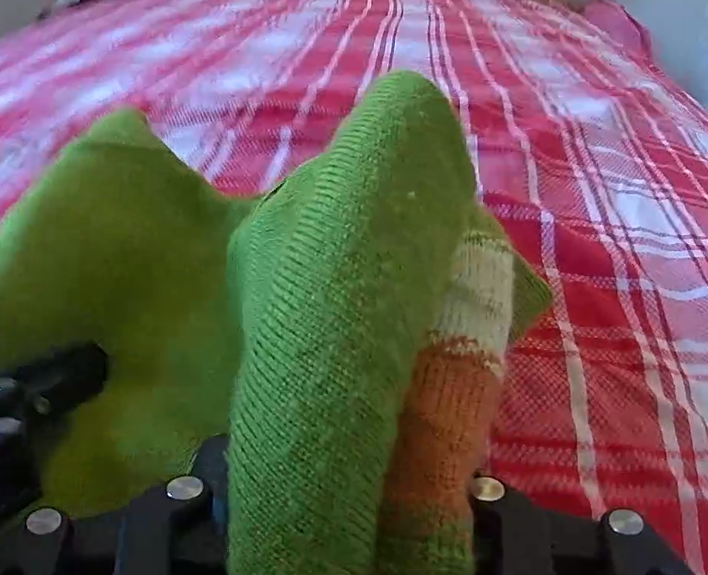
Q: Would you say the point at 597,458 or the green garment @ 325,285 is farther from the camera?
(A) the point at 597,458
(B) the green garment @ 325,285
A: (A)
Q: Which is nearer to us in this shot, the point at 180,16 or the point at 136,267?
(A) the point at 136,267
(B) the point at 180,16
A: (A)
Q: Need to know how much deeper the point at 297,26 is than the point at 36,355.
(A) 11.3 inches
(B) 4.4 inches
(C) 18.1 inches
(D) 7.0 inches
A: (C)
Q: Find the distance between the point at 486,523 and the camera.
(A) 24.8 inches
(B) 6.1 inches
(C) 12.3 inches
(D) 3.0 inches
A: (D)
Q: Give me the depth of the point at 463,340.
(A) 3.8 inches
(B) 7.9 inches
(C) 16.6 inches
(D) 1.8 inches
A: (A)
